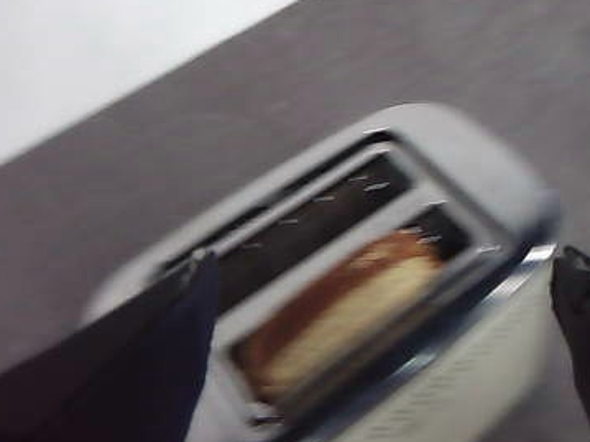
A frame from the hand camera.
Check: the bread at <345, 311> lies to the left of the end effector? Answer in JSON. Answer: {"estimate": true}
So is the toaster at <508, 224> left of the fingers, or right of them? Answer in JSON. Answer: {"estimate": "right"}
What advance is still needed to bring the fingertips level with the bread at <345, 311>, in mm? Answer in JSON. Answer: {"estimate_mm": 218}
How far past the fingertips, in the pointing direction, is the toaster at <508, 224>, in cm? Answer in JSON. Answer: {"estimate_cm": 26}
